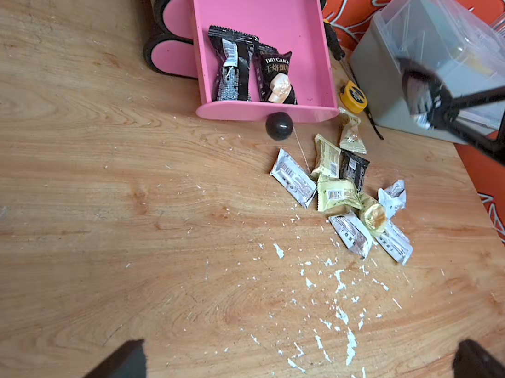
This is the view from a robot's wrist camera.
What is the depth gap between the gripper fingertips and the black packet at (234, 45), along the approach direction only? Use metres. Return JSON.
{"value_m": 0.29}
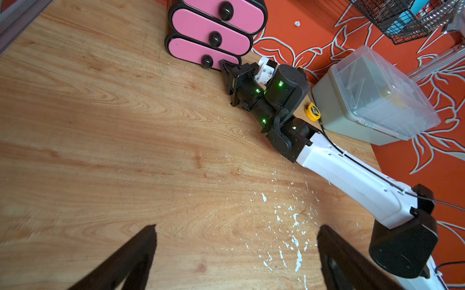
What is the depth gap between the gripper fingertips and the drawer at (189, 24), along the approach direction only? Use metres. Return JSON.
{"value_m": 0.34}
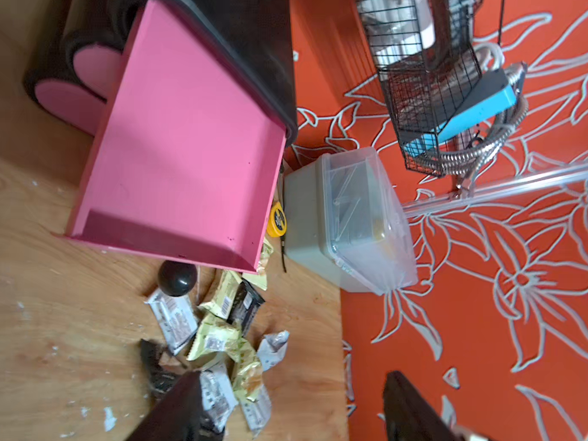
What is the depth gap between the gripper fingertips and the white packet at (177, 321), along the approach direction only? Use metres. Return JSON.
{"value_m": 0.18}
